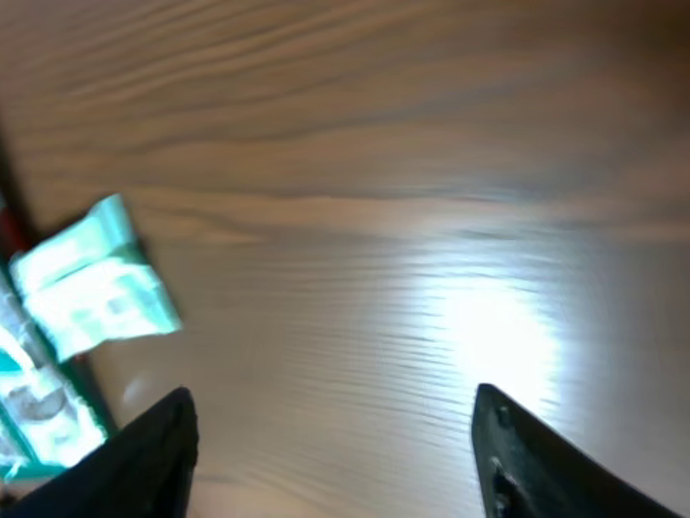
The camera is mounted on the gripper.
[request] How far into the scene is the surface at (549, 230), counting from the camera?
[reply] 15.8 centimeters
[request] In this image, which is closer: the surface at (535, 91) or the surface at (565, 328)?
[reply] the surface at (535, 91)
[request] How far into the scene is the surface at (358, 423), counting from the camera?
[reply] 24.0 centimeters
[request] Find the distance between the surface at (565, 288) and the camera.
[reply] 16.3 centimeters
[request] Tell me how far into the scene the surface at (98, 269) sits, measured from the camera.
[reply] 27.0 centimeters
